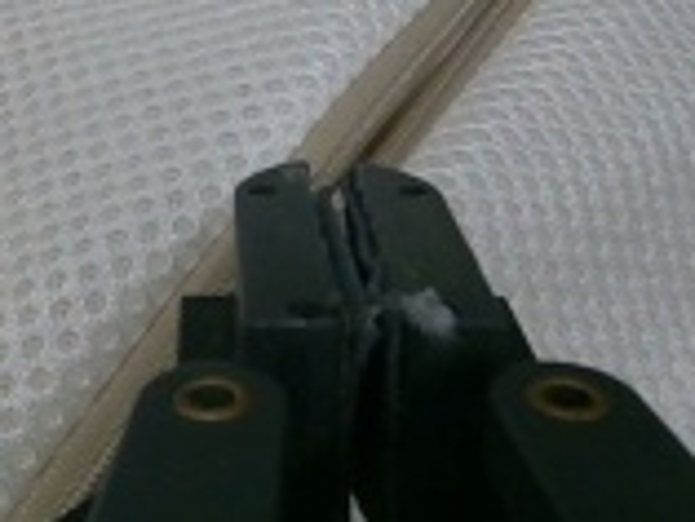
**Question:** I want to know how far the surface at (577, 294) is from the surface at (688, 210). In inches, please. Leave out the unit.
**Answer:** 1.4

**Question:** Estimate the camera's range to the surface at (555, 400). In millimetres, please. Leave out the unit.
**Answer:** 73

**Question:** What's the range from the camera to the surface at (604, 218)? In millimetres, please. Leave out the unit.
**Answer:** 147

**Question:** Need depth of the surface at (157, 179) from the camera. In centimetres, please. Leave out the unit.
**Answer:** 13.0

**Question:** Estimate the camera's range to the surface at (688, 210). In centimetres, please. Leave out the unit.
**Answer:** 15.9

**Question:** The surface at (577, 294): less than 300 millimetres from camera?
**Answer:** yes

